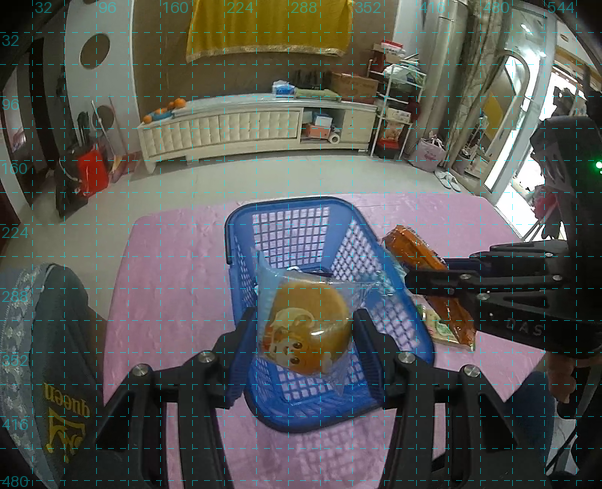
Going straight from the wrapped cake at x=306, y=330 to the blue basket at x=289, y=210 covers twenty-one centimetres.
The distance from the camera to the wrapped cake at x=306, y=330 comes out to nine centimetres.
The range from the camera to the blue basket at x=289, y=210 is twenty-eight centimetres.
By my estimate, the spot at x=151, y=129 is one hundred four centimetres from the camera.
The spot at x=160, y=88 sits one hundred eight centimetres from the camera.
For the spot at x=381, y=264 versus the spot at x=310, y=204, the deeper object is the spot at x=310, y=204.
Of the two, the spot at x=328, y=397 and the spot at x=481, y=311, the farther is the spot at x=328, y=397.
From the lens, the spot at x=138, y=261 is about thirty-two centimetres away.
